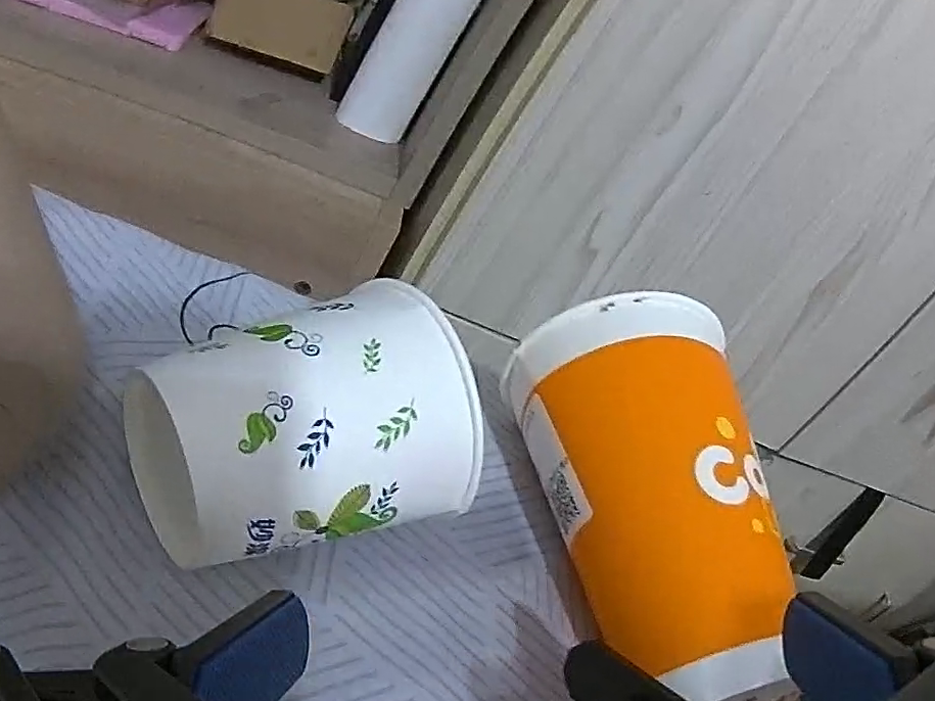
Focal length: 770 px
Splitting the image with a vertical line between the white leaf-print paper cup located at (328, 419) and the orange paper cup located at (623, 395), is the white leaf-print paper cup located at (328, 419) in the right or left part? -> left
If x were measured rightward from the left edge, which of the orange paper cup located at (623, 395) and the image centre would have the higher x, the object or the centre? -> the object
